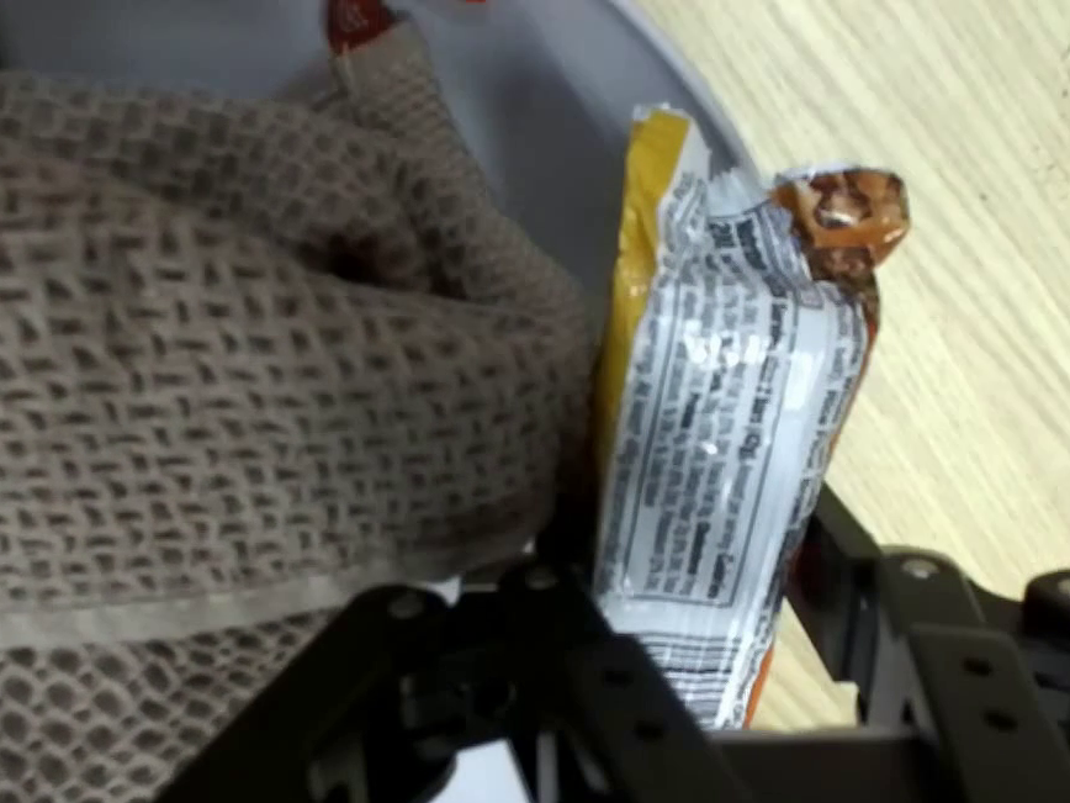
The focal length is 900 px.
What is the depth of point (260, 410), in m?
0.12
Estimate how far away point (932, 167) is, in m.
0.20
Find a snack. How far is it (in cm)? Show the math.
Pixel: (743, 300)
Opposite edges: (596, 391), (828, 458)
Size in pixels = sqrt((828 - 596)**2 + (458 - 391)**2) = 241 px
True size ~ 3.6 cm
Depth = focal length * true size / size in pixels = 900 * 3.6 / 241 = 13.4 cm
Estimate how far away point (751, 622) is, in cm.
14.9
